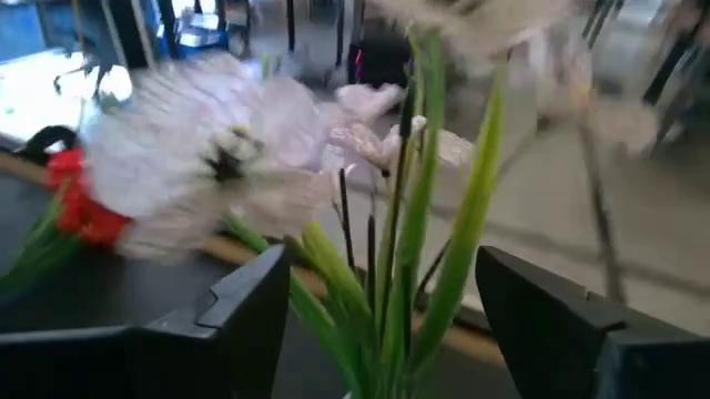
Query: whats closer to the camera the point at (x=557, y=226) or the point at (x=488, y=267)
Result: point at (x=488, y=267)
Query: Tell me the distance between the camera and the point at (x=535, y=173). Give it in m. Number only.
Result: 2.37
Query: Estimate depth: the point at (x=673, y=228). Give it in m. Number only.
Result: 2.03
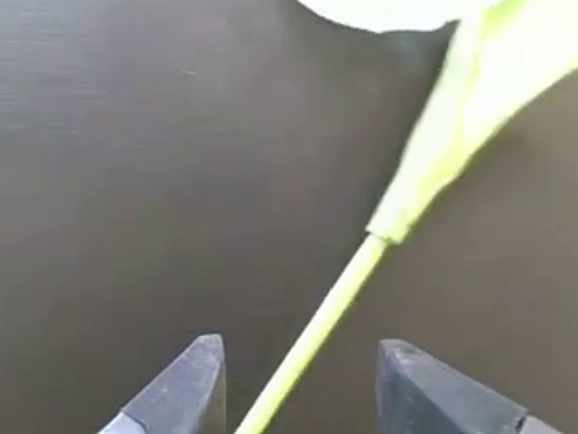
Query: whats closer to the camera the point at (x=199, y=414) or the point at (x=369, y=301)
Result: point at (x=199, y=414)
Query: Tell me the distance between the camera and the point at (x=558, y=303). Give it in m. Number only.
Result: 0.16
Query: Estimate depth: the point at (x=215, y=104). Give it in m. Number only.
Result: 0.15
